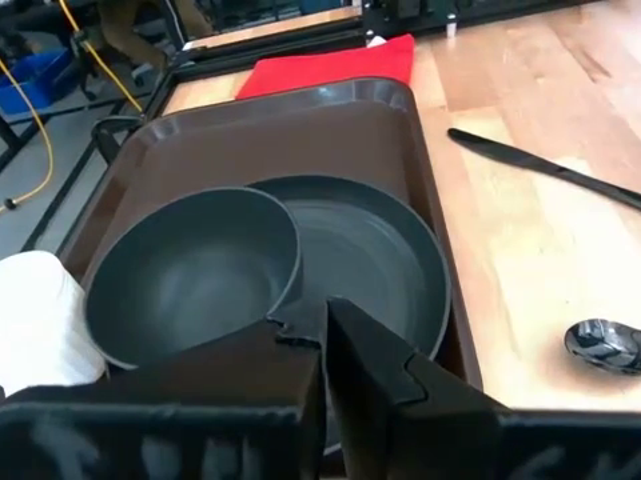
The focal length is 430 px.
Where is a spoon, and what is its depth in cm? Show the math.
Location: (612, 346)
Edge pixels: (629, 327), (630, 375)
Span in the image = √((630 - 629)² + (375 - 327)²) = 48 px
True span ≈ 2.8 cm
Distance = focal length × true span / span in the image = 430 × 2.8 / 48 = 25.1 cm
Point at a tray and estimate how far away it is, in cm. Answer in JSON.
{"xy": [337, 128], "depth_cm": 48.9}
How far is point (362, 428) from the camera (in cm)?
7.6
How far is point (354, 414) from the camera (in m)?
0.081
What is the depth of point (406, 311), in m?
0.301
